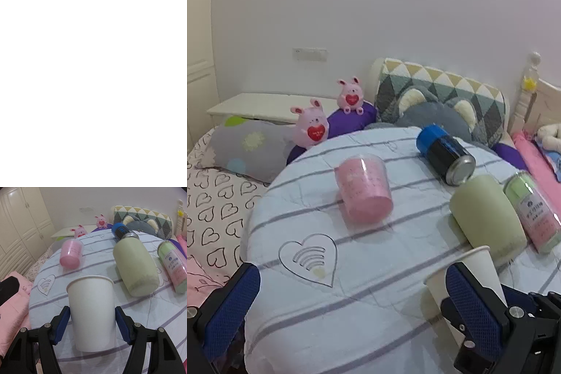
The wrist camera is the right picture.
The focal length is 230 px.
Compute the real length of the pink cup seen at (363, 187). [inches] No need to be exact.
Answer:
3
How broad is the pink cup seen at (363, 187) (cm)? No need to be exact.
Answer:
6
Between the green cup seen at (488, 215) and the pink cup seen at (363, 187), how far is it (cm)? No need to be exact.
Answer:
15
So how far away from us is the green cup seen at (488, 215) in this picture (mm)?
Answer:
225
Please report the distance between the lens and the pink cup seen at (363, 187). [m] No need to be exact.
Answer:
0.25
